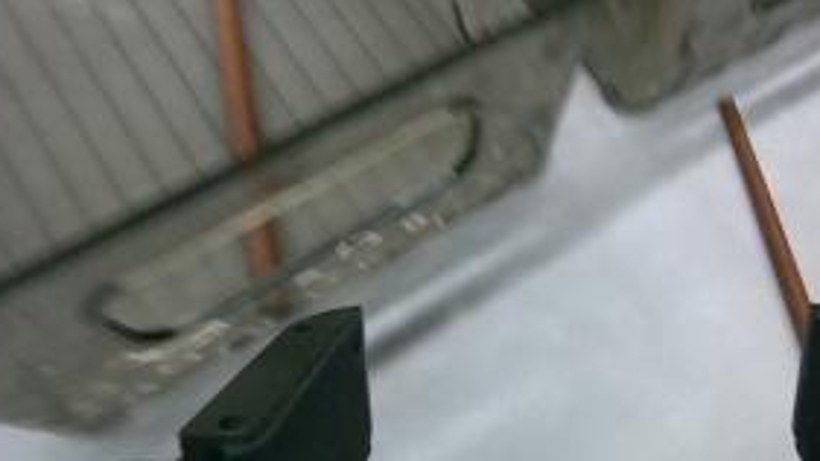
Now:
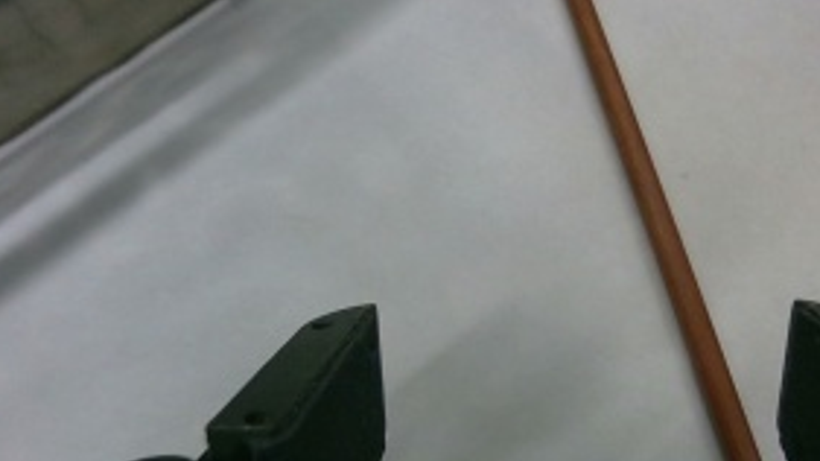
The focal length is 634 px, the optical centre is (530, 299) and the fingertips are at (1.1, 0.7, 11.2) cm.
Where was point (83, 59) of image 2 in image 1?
[414, 222]
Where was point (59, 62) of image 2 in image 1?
[399, 223]
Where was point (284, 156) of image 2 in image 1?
[554, 303]
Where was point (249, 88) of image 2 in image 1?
[531, 251]
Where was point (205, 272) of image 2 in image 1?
[493, 386]
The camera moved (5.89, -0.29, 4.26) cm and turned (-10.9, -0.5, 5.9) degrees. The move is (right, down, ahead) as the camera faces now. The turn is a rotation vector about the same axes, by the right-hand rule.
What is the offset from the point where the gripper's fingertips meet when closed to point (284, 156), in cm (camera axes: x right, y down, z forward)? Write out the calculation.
Same point in image 1: (554, 303)
Lens distortion: small
Corrected for the turn = (554, 303) rotated by (10.9, 0.5, -5.9) degrees = (554, 178)
Shift in x = 554 - 284 = 270 px
Pixels from centre = 554 - 530 = 24 px
Depth = (focal length * move right - pixels from centre * move ahead) / shift = (634 * 5.89 - 24 * 4.26) / 270 = (3734.26 - 102.24) / 270 = 3632.02 / 270 = 13.5 cm
Right of the camera = (x - centre x) * depth / focal length = (284 - 530) * 13.5 / 634 = -5.2 cm
Down from the camera = (y - centre y) * depth / focal length = (156 - 299) * 13.5 / 634 = -3.0 cm
Offset = (right, down, depth) - fingertips = (-5.2, -3.0, 13.5) - (1.1, 0.7, 11.2) = (-6.3, -3.7, 2.3) cm
If I closed now, would that point be between the fingertips? no
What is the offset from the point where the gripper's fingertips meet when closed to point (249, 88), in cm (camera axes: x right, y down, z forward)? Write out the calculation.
Same point in image 1: (531, 251)
Lens distortion: small
Corrected for the turn = (531, 251) rotated by (10.9, 0.5, -5.9) degrees = (525, 126)
Shift in x = 525 - 249 = 276 px
Pixels from centre = 525 - 530 = -5 px
Depth = (focal length * move right - pixels from centre * move ahead) / shift = (634 * 5.89 - (-5) * 4.26) / 276 = (3734.26 - (-21.3)) / 276 = 3755.56 / 276 = 13.6 cm
Right of the camera = (x - centre x) * depth / focal length = (249 - 530) * 13.6 / 634 = -6.0 cm
Down from the camera = (y - centre y) * depth / focal length = (88 - 299) * 13.6 / 634 = -4.5 cm
Offset = (right, down, depth) - fingertips = (-6.0, -4.5, 13.6) - (1.1, 0.7, 11.2) = (-7.1, -5.2, 2.4) cm
If I closed now, would that point be between the fingertips? no
